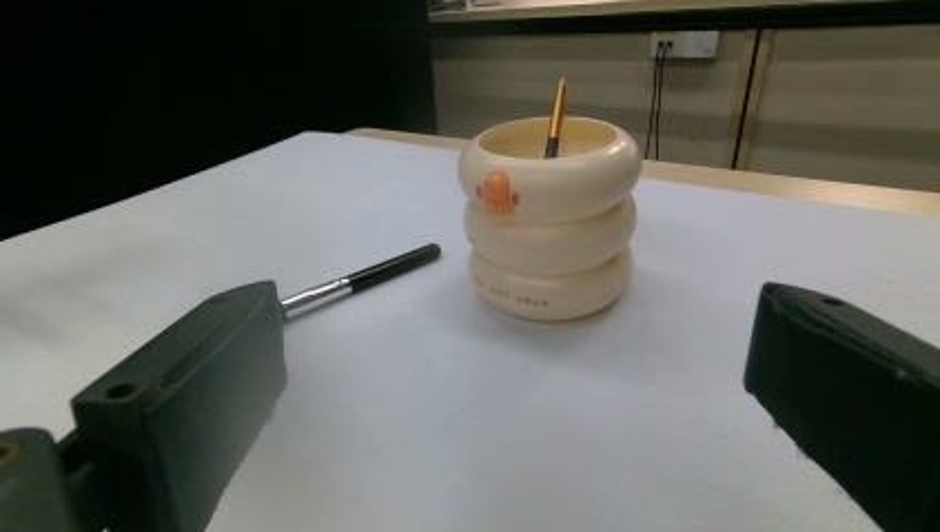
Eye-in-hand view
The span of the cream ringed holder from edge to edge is 10 cm.
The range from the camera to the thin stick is 30 cm.
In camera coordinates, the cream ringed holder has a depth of 24 cm.
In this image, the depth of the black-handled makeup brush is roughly 33 cm.
